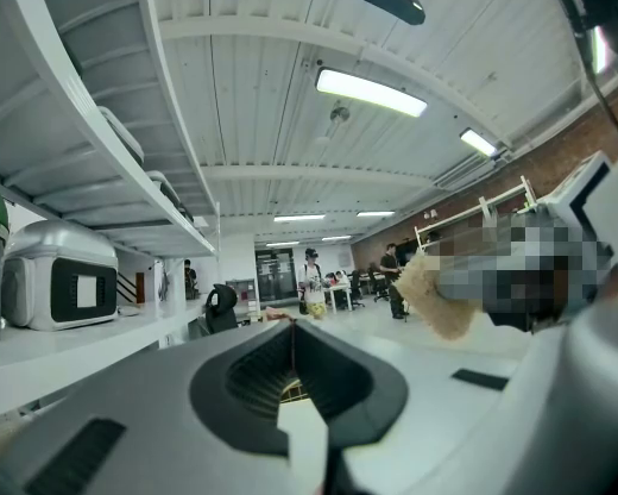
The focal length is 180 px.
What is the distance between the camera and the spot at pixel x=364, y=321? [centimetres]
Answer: 372.7
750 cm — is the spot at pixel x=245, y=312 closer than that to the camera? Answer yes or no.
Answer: yes
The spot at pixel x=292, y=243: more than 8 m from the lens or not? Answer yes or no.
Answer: no
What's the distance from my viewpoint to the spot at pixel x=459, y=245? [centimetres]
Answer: 385.1
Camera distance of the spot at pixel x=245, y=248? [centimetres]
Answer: 525.3
